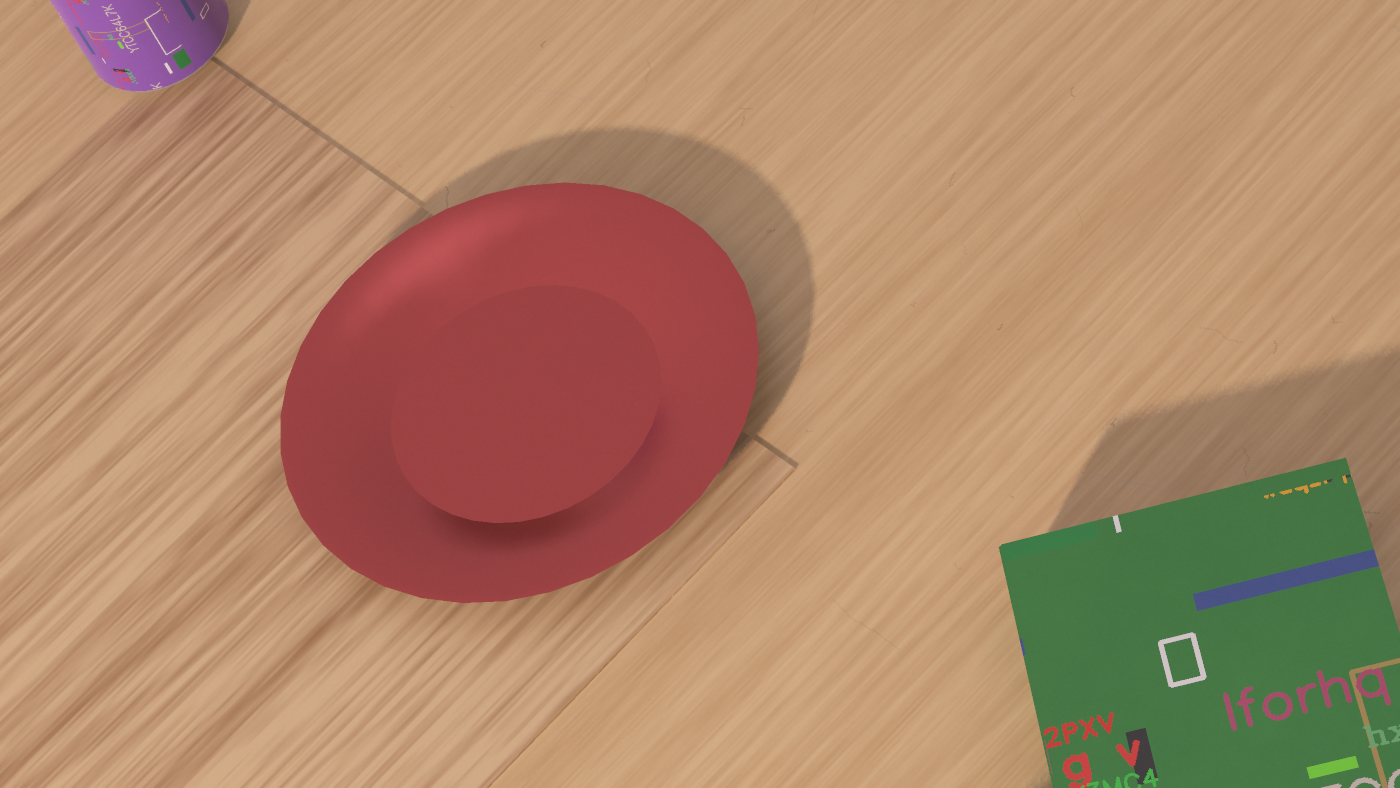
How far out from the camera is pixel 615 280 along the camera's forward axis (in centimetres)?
129.3

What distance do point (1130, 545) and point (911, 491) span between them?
10.6 centimetres

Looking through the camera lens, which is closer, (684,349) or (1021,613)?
(1021,613)

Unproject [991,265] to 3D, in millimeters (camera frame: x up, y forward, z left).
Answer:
(50, 1261, -114)

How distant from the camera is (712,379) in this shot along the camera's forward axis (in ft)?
4.095

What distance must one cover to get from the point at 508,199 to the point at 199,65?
18.5 centimetres

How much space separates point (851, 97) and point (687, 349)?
5.47 inches

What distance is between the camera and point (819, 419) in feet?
4.075

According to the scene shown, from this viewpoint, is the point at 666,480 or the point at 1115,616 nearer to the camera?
the point at 1115,616

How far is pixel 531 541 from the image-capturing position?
1231mm

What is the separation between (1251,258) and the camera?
123.3cm

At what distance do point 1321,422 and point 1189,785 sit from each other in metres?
0.171

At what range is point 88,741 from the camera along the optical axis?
1243 mm

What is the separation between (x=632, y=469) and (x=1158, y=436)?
0.660 feet

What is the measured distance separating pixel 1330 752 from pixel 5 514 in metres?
0.552

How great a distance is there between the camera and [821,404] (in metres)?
1.246

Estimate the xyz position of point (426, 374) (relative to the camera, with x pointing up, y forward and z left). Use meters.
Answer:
(0.008, 1.295, 0.110)

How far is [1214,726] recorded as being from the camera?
109.2 cm

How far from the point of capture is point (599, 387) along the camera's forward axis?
4.166 ft

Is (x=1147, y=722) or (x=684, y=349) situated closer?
(x=1147, y=722)

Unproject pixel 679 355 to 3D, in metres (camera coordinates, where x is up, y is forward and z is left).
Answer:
(0.015, 1.264, 0.008)
